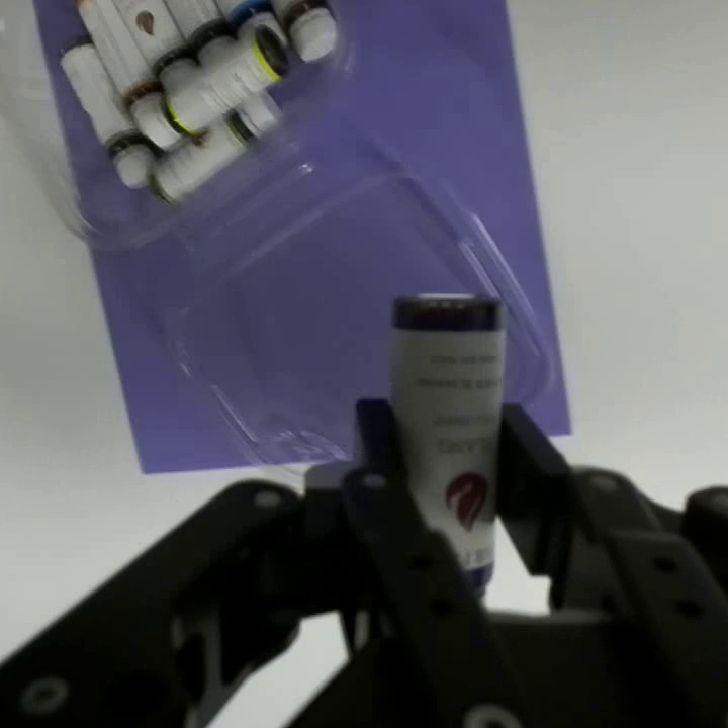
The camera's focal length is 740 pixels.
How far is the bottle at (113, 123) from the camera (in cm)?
38.9
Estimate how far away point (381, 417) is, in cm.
15.6
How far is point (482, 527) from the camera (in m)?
0.157
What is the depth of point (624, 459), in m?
0.357
